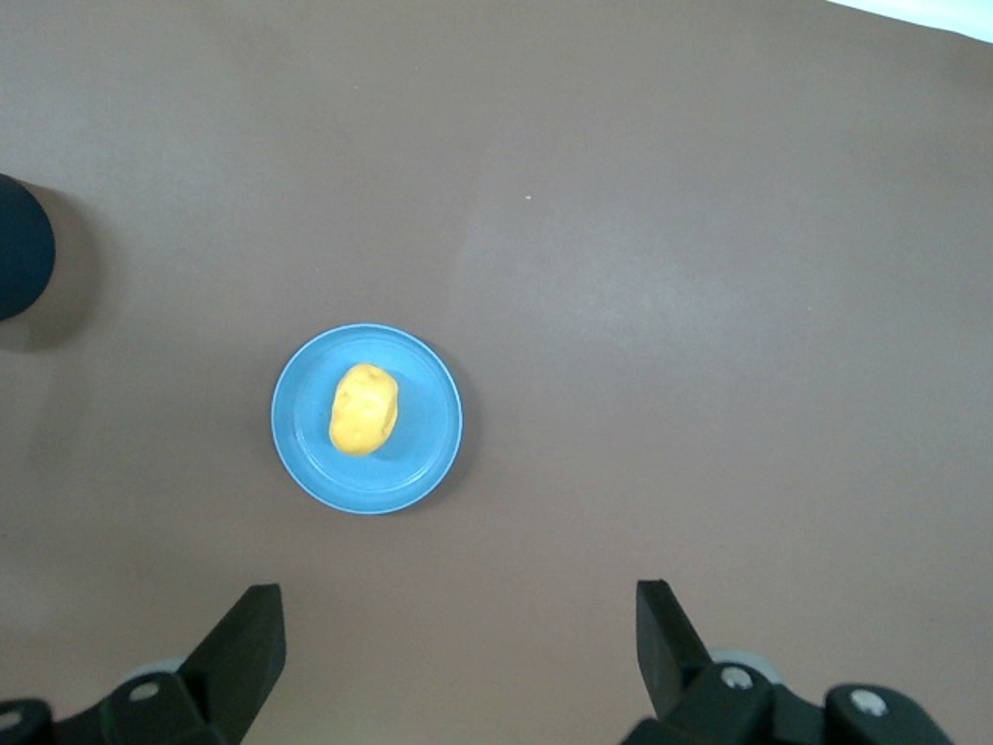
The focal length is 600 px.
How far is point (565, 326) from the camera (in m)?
0.629
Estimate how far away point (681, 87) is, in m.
0.607
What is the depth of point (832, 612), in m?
0.646
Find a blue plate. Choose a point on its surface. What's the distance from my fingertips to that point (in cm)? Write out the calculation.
Where the fingertips would meet: at (460, 593), depth ~ 16.4 cm
Blue plate: at (380, 481), depth ~ 63.7 cm
Forward = object depth - fingertip depth = 63.7 - 16.4 = 47.3 cm
Right of the fingertips ~ -11.6 cm
Down from the fingertips ~ 5.4 cm
Distance = sqrt(forward**2 + right**2 + down**2) = sqrt(47.3**2 + (-11.6)**2 + 5.4**2) = 49.0 cm
